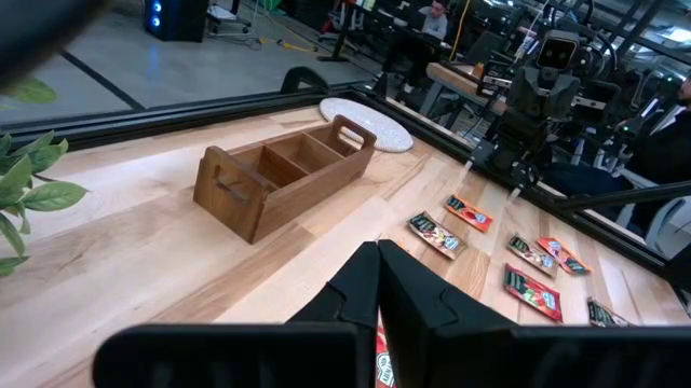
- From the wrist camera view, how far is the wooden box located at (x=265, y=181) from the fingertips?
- Roughly 0.205 meters
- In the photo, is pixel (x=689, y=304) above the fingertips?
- No
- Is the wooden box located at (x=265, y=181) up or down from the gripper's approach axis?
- Down
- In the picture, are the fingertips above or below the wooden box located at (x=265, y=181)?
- Below
